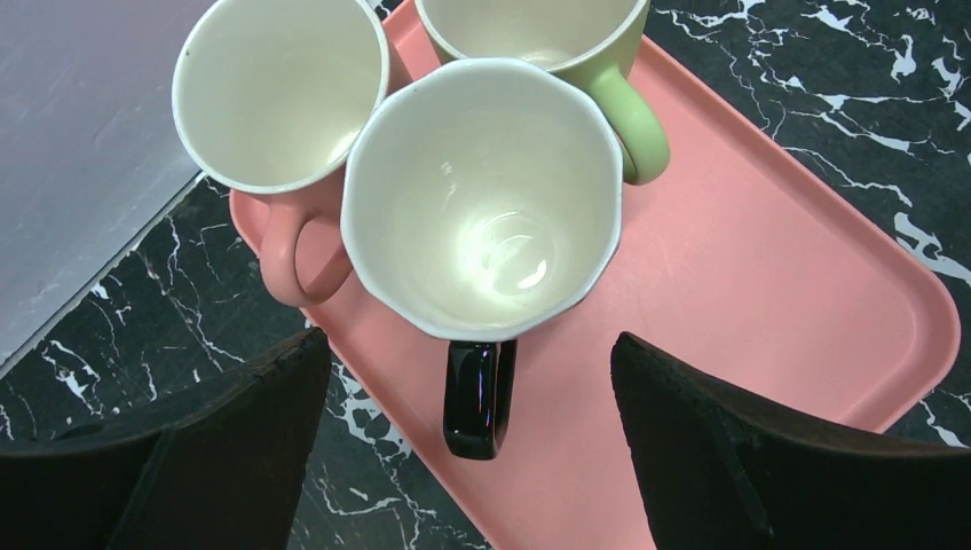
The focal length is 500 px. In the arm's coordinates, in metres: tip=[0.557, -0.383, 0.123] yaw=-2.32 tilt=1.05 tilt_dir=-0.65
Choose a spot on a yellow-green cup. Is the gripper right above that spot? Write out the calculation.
Yellow-green cup: pixel (544, 33)
Going straight down, the gripper lands at: (468, 338)
Error right in the image ≈ 0.024 m
Error up in the image ≈ 0.122 m
Image right, in the arm's axes = (cos(yaw), sin(yaw)) = (cos(-2.32), sin(-2.32)) = (-0.681, -0.732)
Image up, in the arm's axes = (-sin(yaw), cos(yaw)) = (0.732, -0.681)
Move = error right · image right + error up · image up = 0.024 · (-0.681, -0.732) + 0.122 · (0.732, -0.681) = (0.073, -0.101) m
New position = tip + move = (0.557, -0.383) + (0.073, -0.101) = (0.630, -0.484) m
Distance to move = √(0.073² + (-0.101)²) = 0.125 m
Lined up (within 0.02 m)? 0.125 ≥ 0.02, so no
